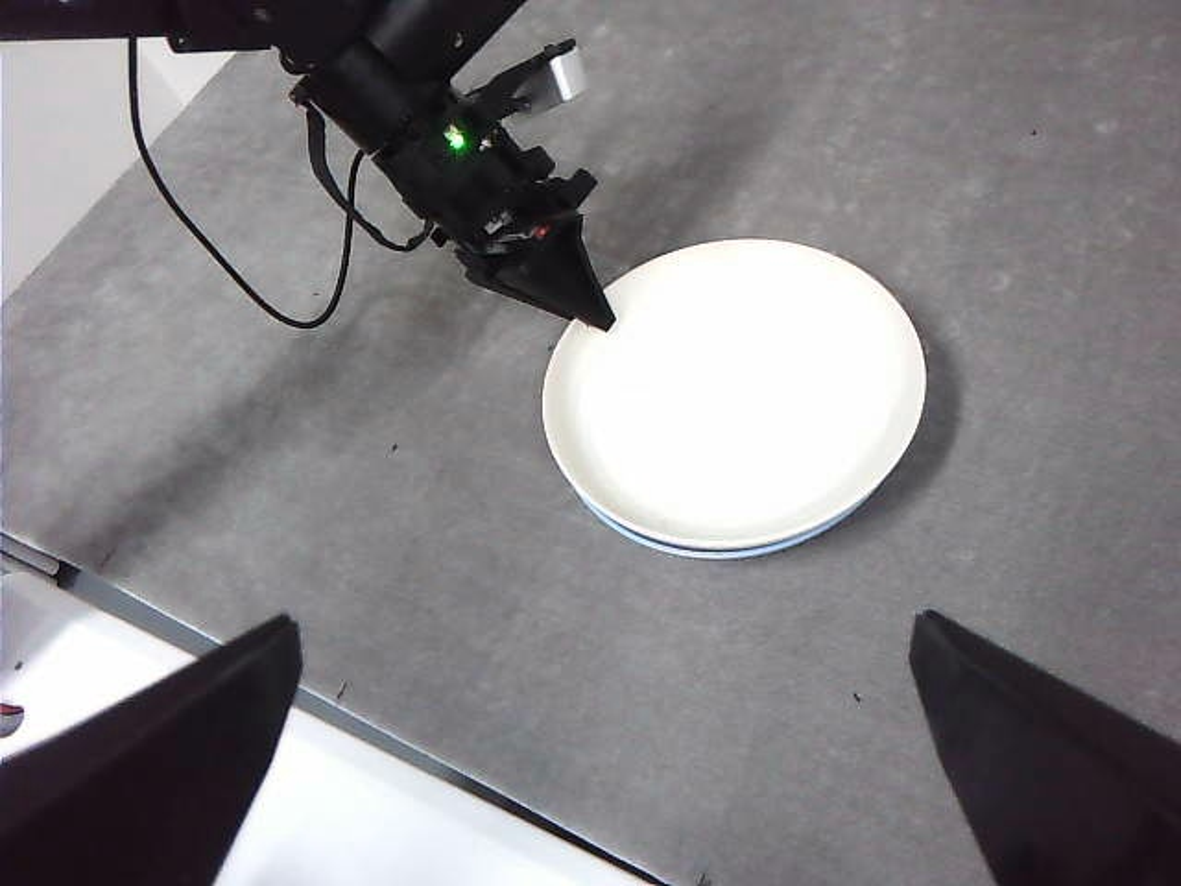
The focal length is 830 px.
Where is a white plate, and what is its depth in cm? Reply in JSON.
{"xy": [739, 388], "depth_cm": 48.9}
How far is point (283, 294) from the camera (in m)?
0.653
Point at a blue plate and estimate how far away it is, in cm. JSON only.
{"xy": [687, 550], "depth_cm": 43.1}
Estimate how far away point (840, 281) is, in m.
0.487
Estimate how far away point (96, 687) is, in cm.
50.9
